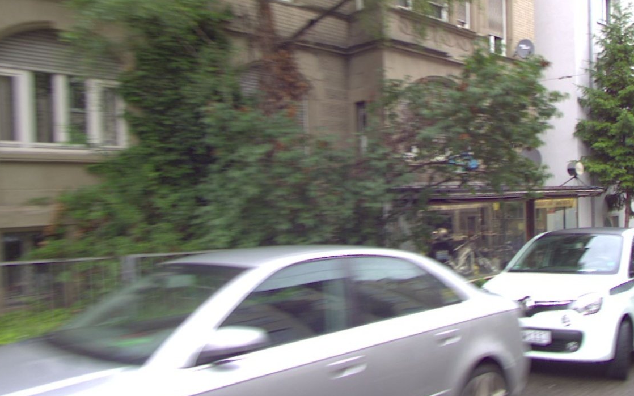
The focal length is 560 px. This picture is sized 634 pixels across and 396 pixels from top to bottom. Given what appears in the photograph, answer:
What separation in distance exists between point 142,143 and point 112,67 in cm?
198

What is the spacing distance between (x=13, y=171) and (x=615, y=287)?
8.36 metres

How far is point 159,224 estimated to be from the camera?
26.5 feet

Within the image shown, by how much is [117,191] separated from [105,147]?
0.92m

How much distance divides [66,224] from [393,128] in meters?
5.30

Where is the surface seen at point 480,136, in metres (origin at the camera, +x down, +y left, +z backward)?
(-1.00, -2.78, -9.43)

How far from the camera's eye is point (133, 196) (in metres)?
8.73

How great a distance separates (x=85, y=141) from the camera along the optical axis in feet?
26.5

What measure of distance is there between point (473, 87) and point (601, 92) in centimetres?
1502

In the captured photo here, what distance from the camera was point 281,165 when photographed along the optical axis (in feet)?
25.3

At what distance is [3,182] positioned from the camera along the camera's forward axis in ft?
28.5

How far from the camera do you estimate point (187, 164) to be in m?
10.1

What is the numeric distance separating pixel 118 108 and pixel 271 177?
3.80m

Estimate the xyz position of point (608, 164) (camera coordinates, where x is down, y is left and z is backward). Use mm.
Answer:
(-1133, -10077, -18920)

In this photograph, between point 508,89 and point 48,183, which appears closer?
point 508,89

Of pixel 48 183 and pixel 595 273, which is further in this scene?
pixel 48 183

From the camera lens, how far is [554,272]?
20.0 feet

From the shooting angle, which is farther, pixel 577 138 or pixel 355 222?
pixel 577 138

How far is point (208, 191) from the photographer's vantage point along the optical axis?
9446 millimetres

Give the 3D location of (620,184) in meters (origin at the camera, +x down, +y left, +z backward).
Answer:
(-0.45, -10.81, -19.47)

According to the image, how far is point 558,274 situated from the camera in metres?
6.06

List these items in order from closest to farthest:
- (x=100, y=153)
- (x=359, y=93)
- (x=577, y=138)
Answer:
(x=100, y=153) → (x=359, y=93) → (x=577, y=138)

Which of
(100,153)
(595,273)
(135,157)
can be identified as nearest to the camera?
(595,273)
